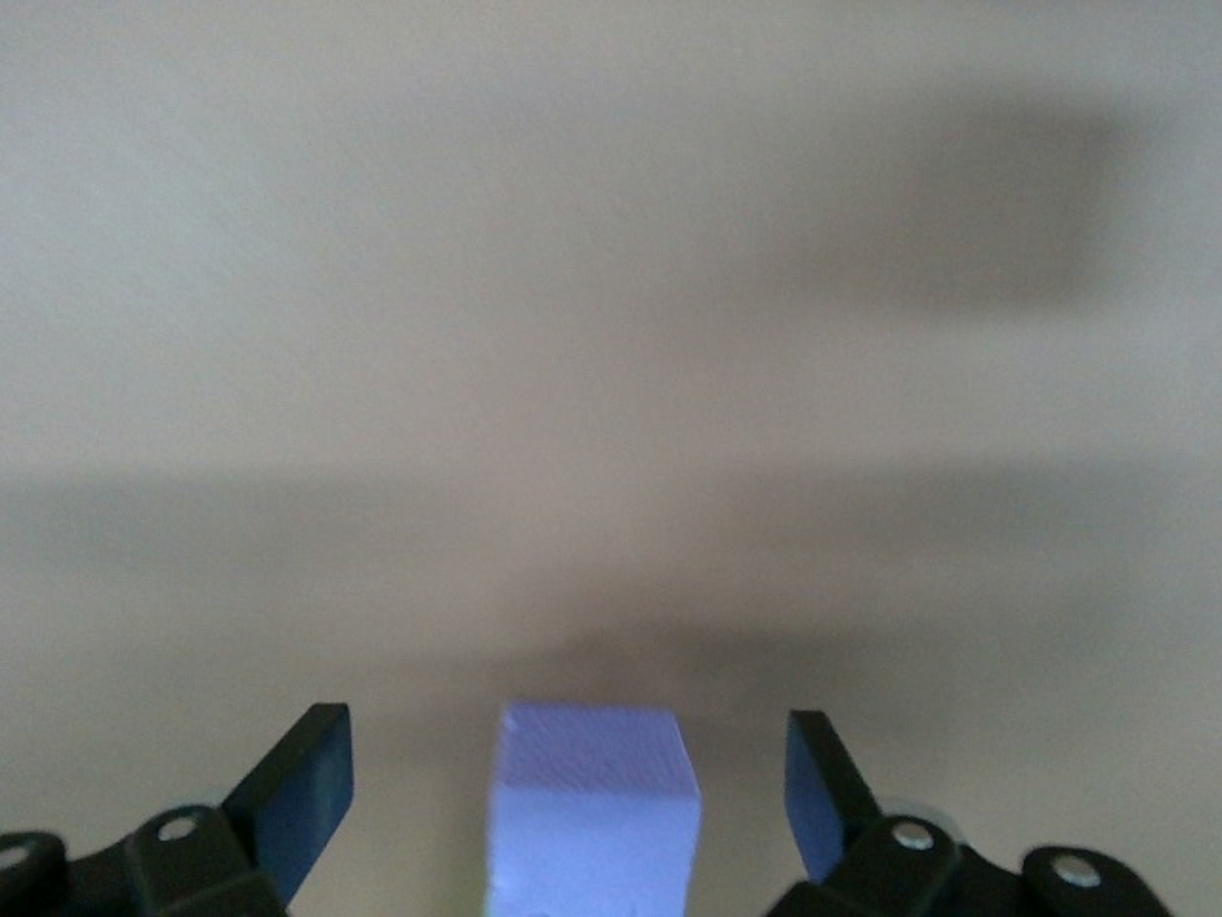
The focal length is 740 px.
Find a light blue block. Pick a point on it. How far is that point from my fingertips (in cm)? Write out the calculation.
Where the fingertips would meet: pixel (570, 746), depth ≈ 16.4 cm
Light blue block: pixel (596, 793), depth ≈ 20.2 cm
Forward = object depth − fingertip depth = 20.2 − 16.4 = 3.8 cm
Right of the fingertips ≈ 0.5 cm
Down from the fingertips ≈ 2.7 cm
Total distance = √(forward² + right² + down²) = √(3.8² + 0.5² + 2.7²) = 4.7 cm
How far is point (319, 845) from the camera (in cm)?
13.6
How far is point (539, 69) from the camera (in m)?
0.230
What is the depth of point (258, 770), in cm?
12.2
